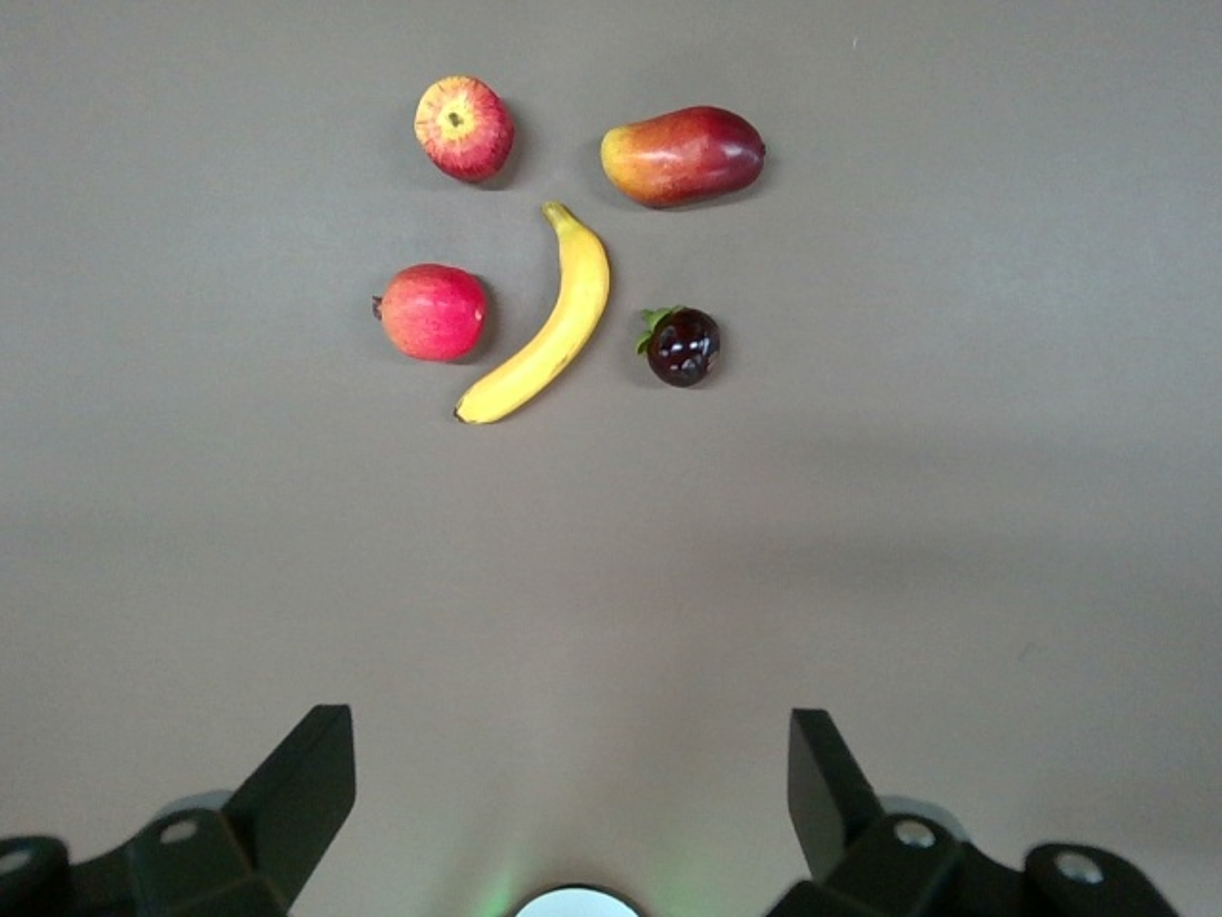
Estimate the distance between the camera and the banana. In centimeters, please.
approximately 58.7 centimetres

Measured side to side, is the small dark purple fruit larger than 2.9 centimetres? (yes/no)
yes

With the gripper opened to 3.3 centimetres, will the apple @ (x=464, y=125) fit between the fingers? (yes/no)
no

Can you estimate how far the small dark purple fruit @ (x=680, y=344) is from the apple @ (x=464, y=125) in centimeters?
approximately 22.4 centimetres

